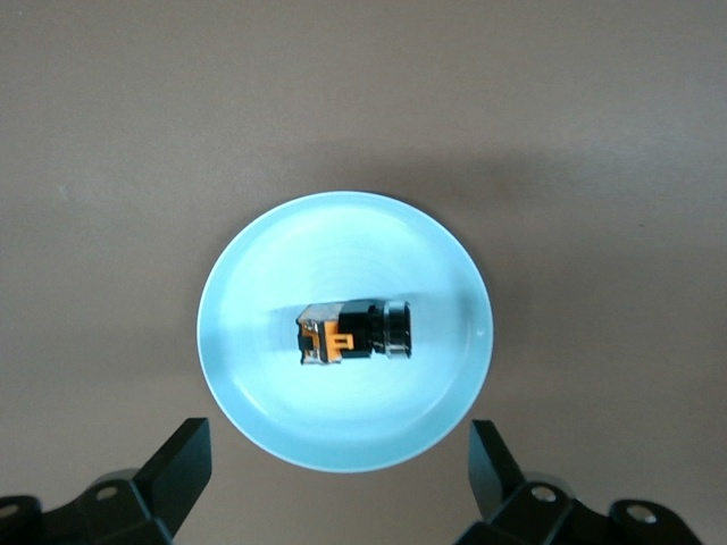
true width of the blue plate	0.185m
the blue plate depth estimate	0.303m
